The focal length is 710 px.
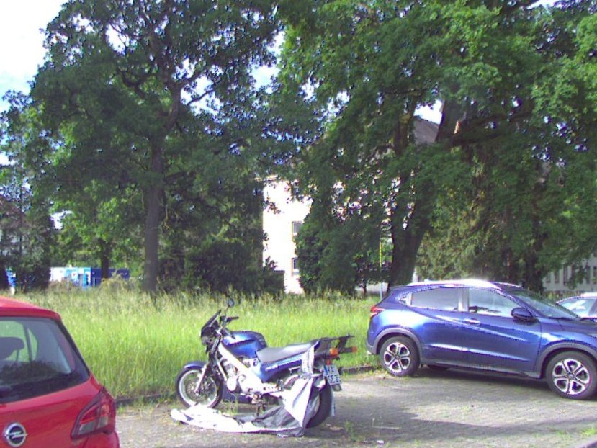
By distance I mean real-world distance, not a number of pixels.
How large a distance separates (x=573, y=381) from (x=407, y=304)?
2673mm

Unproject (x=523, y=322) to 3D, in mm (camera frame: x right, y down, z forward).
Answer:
(3230, 1424, 11402)

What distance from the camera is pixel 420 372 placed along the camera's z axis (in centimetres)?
1270

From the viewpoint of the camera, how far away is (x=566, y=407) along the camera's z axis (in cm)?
982

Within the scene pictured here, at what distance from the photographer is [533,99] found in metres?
33.6

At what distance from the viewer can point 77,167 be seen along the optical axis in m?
26.6

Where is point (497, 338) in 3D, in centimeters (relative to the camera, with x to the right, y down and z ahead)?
(291, 169, 1152)

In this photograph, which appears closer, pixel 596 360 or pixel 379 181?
pixel 596 360

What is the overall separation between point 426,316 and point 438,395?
218 centimetres

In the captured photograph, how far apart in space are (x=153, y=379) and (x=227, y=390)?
5.11ft

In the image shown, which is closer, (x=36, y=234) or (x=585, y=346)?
(x=585, y=346)

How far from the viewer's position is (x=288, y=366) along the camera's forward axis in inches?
305

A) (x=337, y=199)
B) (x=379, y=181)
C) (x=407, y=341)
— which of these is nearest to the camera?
(x=407, y=341)

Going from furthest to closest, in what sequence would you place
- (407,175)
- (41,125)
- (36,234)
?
(36,234), (407,175), (41,125)

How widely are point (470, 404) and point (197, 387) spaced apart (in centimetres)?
354

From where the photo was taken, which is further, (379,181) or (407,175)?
(407,175)

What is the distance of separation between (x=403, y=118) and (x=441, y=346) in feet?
99.6

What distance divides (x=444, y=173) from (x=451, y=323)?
18753 millimetres

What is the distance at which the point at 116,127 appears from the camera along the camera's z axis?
23076 mm

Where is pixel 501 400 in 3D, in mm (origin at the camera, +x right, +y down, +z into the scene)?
(2631, 2272, 10143)

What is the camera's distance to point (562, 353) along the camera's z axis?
1106cm

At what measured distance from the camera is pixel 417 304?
1236 centimetres

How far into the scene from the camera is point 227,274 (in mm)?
36606
